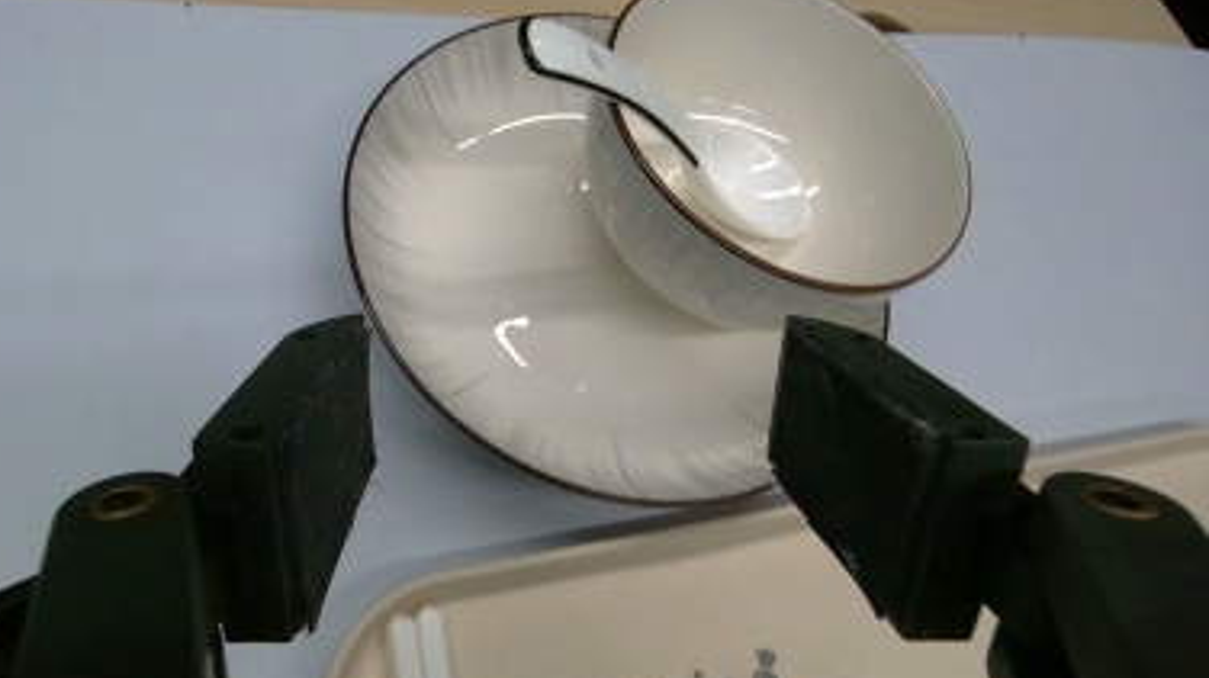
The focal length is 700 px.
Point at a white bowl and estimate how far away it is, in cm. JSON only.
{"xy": [766, 59], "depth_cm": 23.5}
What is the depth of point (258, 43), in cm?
25.6
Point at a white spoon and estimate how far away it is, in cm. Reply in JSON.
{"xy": [747, 181], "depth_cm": 24.1}
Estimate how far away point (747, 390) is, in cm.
23.6
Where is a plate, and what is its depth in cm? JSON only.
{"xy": [615, 393], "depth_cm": 22.7}
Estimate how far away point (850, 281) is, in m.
0.211
